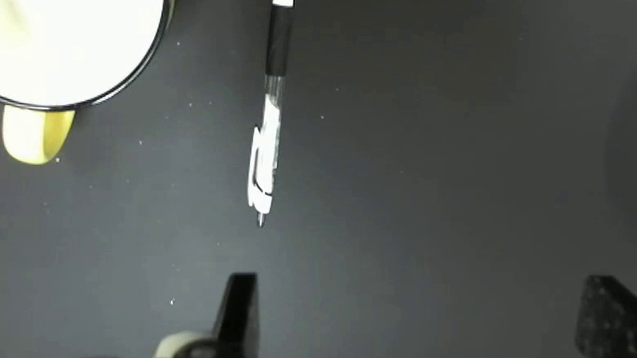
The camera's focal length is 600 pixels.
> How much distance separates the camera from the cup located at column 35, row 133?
Around 24.8 centimeters.
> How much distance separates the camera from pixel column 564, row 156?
Around 37.0 centimeters.
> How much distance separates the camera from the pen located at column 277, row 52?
Around 32.0 centimeters.
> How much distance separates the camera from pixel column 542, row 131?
Around 36.3 centimeters.
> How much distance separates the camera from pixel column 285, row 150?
Around 34.2 centimeters.
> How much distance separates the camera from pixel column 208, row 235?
Around 35.0 centimeters.
